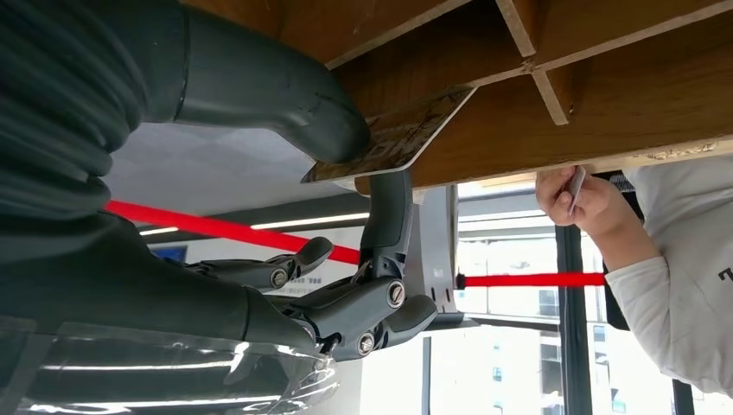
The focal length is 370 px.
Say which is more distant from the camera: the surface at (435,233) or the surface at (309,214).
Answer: surface at (309,214)
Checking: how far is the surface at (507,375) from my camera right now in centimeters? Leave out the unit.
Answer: 350
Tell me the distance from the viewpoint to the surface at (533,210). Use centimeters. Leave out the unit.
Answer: 329
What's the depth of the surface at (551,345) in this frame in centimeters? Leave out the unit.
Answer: 332
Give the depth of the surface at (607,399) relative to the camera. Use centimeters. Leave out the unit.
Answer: 289
